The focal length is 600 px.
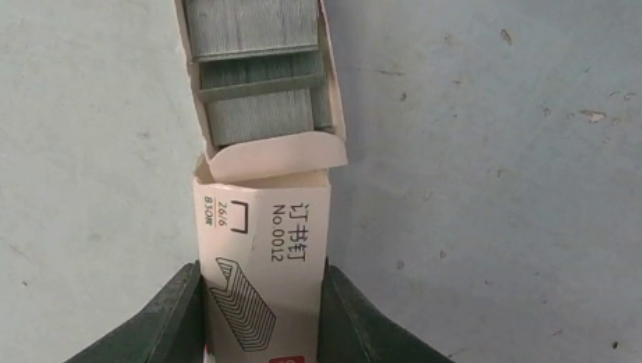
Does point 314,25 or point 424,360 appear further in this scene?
point 314,25

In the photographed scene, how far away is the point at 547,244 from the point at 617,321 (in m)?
0.033

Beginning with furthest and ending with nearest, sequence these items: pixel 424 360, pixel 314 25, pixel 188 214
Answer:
pixel 188 214
pixel 314 25
pixel 424 360

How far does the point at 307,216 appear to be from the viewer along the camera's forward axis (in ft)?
0.408

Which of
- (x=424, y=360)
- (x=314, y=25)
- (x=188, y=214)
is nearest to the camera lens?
(x=424, y=360)

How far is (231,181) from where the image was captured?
12.4 centimetres

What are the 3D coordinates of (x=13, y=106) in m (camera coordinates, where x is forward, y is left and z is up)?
(0.130, 0.070, 0.017)

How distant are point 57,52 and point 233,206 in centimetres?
5.2

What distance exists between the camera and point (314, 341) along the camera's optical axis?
13.7 cm

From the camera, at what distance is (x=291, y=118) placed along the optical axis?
0.126 metres

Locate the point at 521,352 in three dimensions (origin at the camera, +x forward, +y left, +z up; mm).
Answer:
(167, -54, -47)

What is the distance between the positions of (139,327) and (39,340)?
0.074m

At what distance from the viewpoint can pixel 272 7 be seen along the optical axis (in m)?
0.119

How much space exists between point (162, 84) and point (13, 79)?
0.033m

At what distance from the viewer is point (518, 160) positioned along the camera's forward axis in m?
0.147

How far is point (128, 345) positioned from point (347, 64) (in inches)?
3.05

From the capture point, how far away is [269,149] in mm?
123

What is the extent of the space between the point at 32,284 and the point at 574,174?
0.449 feet

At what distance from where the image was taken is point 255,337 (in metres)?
0.134

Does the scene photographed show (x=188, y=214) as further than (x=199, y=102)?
Yes

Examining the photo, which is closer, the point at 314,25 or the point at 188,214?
the point at 314,25

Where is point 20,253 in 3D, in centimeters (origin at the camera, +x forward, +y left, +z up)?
(14.3, 7.5, -1.8)

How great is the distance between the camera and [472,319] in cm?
16.2
